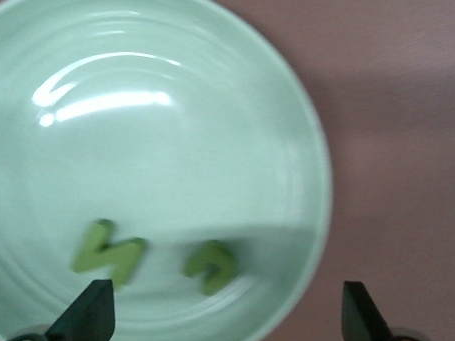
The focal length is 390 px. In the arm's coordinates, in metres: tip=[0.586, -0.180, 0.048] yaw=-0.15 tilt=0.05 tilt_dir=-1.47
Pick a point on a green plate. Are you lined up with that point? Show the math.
Green plate: at (259, 92)
Where the gripper would land: (231, 261)
Gap right in the image: about 0.016 m
Gap up in the image: about 0.088 m
Image right, in the arm's axes = (cos(yaw), sin(yaw)) = (cos(-0.15), sin(-0.15)) = (0.989, -0.149)
Image up, in the arm's axes = (-sin(yaw), cos(yaw)) = (0.149, 0.989)
Move = gap right * image right + gap up * image up = 0.016 * (0.989, -0.149) + 0.088 * (0.149, 0.989) = (0.029, 0.085) m
Goal = tip + move = (0.586, -0.180) + (0.029, 0.085) = (0.615, -0.095) m
Length of the move = sqrt(0.029^2 + 0.085^2) = 0.090 m
Lined up (within 0.02 m)? 0.090 >= 0.02, so no
